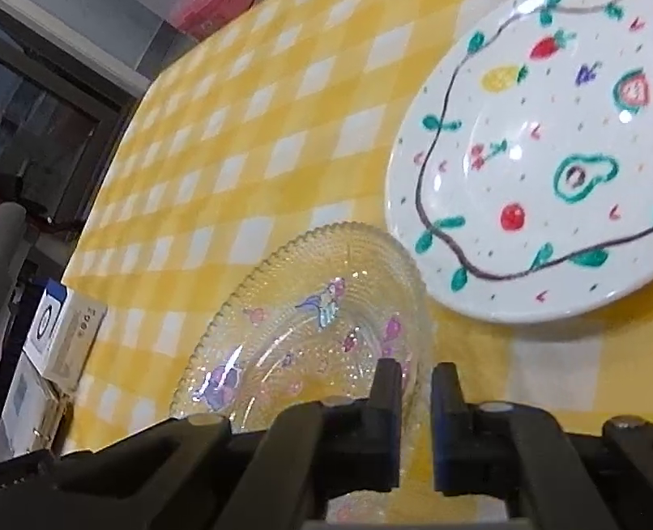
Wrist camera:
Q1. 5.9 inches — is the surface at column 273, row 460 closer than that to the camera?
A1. Yes.

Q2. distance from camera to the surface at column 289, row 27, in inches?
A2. About 16.3 inches.

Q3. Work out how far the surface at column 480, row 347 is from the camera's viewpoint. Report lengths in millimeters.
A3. The camera is 178 millimeters from the surface at column 480, row 347.

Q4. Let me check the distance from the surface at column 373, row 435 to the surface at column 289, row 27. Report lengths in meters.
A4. Straight line: 0.374 meters.

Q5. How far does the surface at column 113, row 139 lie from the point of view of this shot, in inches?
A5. Its depth is about 94.9 inches.

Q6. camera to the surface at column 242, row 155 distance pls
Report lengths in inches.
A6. Close to 14.5 inches.

